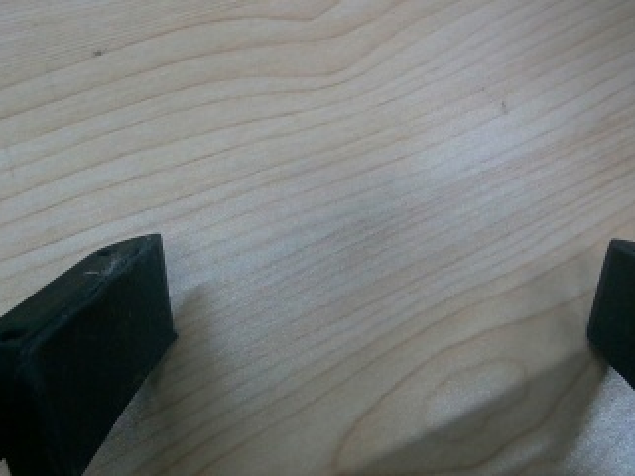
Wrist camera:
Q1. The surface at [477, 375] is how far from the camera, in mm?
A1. 90 mm

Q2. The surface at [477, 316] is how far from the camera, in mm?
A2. 95 mm

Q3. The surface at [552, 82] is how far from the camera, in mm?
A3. 123 mm

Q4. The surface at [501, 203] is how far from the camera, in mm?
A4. 107 mm

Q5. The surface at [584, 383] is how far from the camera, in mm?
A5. 88 mm

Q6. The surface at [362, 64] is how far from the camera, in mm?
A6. 128 mm

